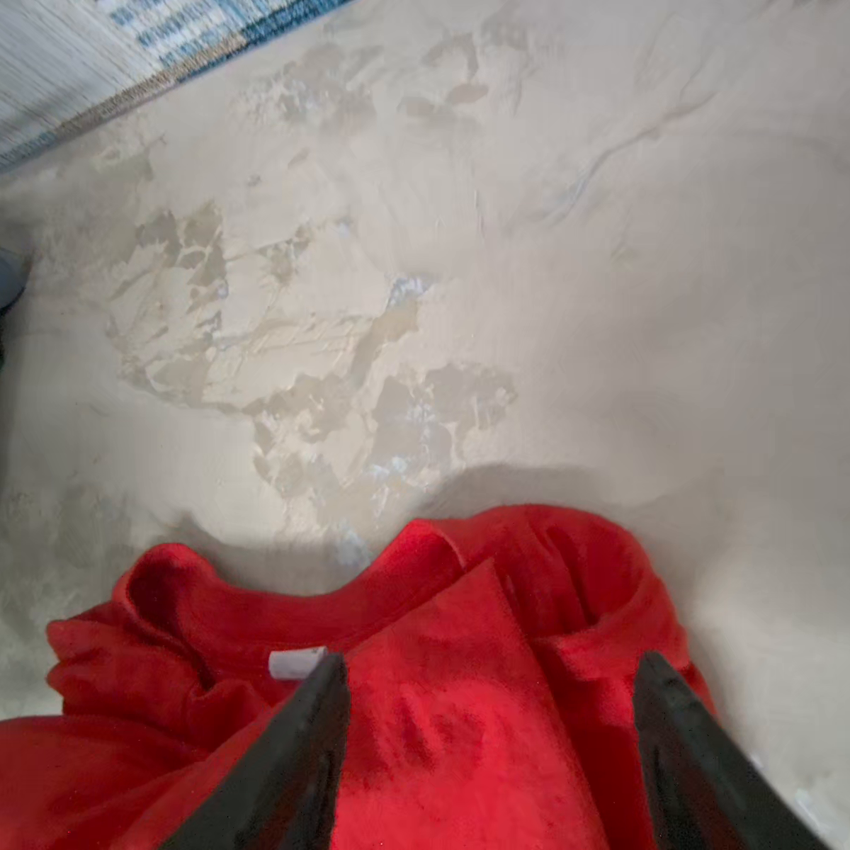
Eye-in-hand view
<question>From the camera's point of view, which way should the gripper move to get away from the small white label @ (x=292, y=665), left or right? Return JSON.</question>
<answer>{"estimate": "right"}</answer>
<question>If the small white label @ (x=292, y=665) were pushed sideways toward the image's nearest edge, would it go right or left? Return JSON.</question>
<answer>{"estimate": "left"}</answer>
